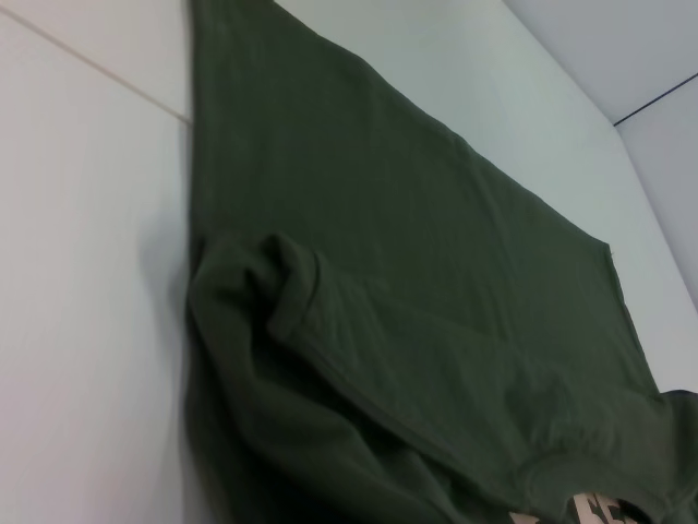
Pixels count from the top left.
(1) Depth estimate for the spot at pixel (447, 399), please. A rough figure will do.
Solution: It's 35 centimetres away.
(2) Looking at this photo, would you say the spot at pixel (610, 333) is nearer to the camera than the spot at pixel (187, 219)? Return a boolean.
Solution: false
(3) What's the range from the camera to the spot at pixel (515, 352)? A rough figure will do.
Solution: Depth: 43 centimetres.
(4) Could you check which is nearer to the camera, the spot at pixel (564, 248) or the spot at pixel (539, 135)?
Solution: The spot at pixel (564, 248) is closer.
(5) depth from camera for the spot at pixel (211, 360)
A rough figure will do.
Solution: Estimated at 24 centimetres.
